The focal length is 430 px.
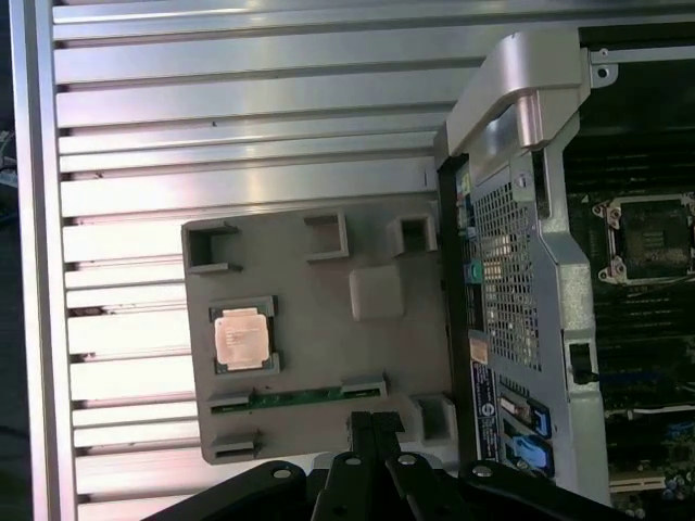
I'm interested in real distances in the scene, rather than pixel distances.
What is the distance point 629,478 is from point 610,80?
1.049 feet

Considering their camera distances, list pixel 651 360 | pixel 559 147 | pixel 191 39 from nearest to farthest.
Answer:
pixel 559 147, pixel 651 360, pixel 191 39

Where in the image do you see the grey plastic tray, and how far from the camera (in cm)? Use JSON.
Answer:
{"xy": [327, 403], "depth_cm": 36.5}

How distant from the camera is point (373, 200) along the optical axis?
38.1 cm

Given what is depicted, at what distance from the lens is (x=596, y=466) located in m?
0.205

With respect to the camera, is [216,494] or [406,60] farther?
[406,60]

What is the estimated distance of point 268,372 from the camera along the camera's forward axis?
35.3 cm

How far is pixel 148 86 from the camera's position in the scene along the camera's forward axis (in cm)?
38.2

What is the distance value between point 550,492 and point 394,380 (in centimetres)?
27.0

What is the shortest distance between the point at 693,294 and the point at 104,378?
51.0 centimetres

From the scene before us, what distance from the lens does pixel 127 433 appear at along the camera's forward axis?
36.8 cm

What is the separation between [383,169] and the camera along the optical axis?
0.382m

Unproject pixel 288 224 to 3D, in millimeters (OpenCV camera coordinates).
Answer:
(-49, -37, 370)

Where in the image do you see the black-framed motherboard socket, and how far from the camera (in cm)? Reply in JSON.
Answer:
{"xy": [651, 238], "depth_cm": 36.2}

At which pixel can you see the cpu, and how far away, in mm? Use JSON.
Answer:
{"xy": [240, 335], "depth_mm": 352}

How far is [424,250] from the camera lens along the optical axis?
0.354 m

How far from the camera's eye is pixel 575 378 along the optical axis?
208 mm

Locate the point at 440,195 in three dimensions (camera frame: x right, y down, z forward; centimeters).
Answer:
(8.0, -6.0, 36.5)

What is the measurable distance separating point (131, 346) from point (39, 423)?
0.329ft

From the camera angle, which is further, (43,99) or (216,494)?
(43,99)
